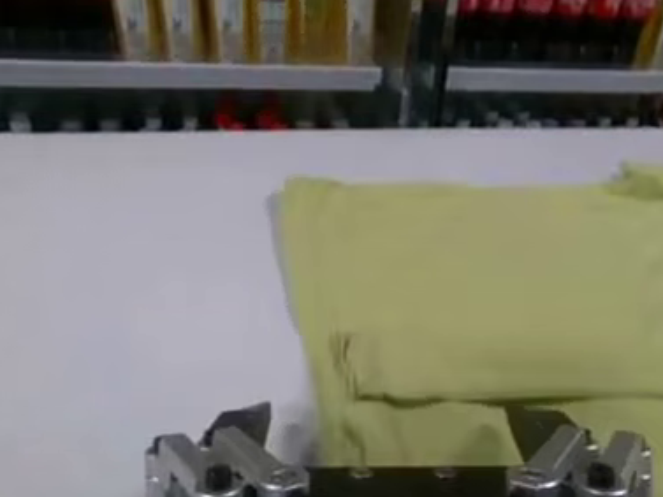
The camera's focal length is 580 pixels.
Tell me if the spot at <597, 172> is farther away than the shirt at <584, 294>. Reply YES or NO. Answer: YES
